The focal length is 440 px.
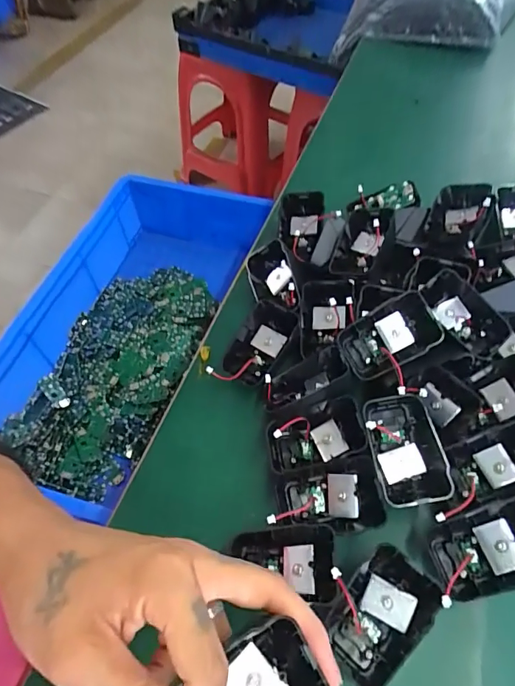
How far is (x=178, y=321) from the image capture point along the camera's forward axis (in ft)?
2.812

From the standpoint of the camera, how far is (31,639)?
0.596ft

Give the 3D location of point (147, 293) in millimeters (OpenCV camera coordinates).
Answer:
(-226, -100, 909)

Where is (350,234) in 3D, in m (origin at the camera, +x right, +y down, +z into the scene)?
(0.084, -0.098, 0.401)

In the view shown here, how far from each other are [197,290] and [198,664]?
29.91 inches

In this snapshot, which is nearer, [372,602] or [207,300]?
[372,602]

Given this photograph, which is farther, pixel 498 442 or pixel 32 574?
pixel 498 442

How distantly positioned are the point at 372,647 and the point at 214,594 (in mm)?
114

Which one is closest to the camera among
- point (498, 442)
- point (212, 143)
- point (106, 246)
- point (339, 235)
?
point (498, 442)

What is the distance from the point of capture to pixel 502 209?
43.0 centimetres

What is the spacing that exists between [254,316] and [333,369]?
0.262 ft

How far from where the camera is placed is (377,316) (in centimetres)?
33.3

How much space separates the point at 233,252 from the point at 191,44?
0.680 meters

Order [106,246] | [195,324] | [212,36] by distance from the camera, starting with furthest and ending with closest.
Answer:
[212,36] > [106,246] > [195,324]

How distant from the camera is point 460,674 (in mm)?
242

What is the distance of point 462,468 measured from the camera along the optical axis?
0.308 meters

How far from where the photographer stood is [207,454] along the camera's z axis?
1.127 feet

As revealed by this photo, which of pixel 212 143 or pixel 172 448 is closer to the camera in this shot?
pixel 172 448

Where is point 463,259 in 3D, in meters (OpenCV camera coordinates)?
(0.173, -0.070, 0.373)

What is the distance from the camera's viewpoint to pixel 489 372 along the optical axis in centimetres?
32.6

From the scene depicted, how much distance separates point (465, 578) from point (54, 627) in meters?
0.226

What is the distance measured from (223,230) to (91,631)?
852 millimetres

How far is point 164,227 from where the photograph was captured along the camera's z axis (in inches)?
39.07
